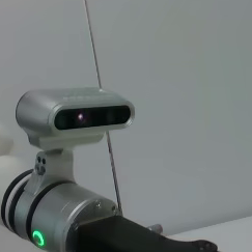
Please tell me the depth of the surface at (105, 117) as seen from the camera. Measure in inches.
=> 20.2 in
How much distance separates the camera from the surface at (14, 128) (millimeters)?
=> 831 mm
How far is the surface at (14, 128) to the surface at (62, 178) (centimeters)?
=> 32.4 cm
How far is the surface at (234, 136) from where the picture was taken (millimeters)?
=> 886 mm
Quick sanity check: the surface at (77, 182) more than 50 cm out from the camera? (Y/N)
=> Y
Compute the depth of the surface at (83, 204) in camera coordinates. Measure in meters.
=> 0.487 m
